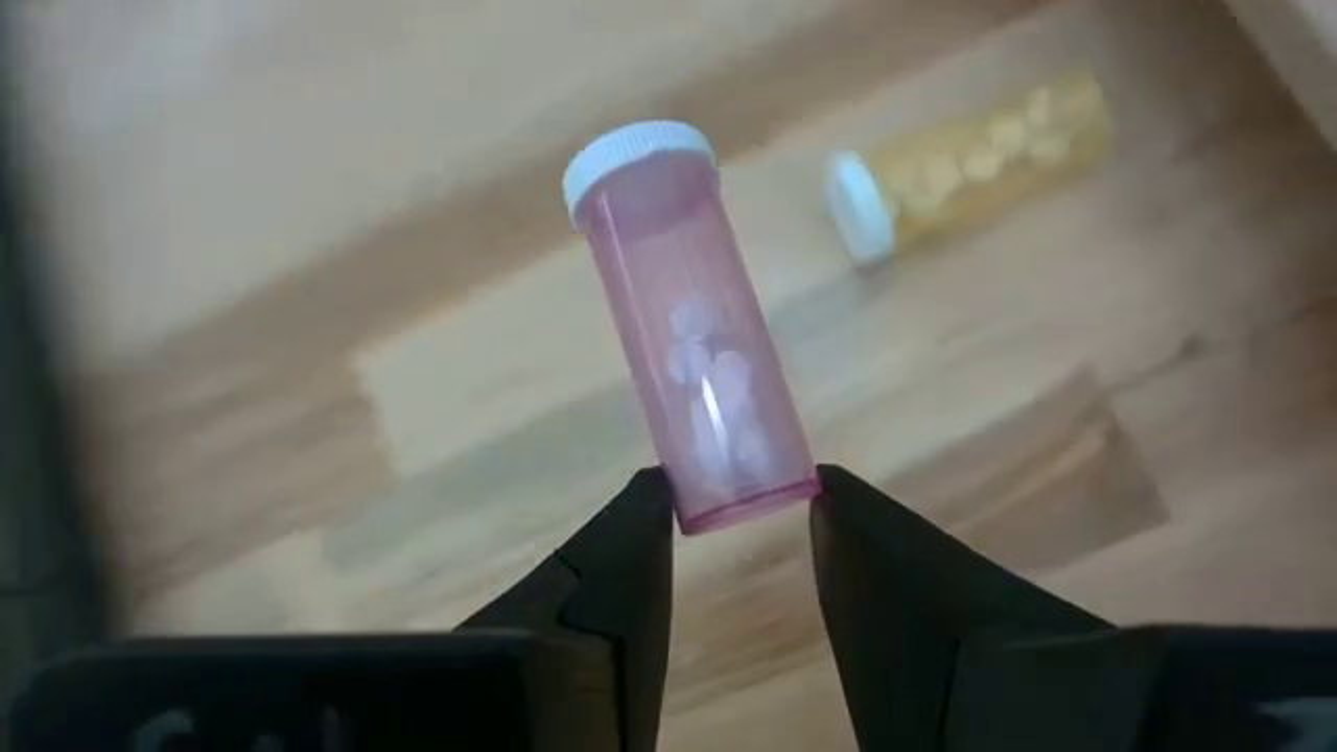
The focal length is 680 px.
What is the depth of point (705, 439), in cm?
9.6
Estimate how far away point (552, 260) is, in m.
0.198
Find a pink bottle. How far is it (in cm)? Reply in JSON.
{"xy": [642, 178], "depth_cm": 10.6}
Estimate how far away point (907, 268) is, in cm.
17.7
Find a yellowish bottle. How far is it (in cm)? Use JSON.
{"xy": [926, 184], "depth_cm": 17.8}
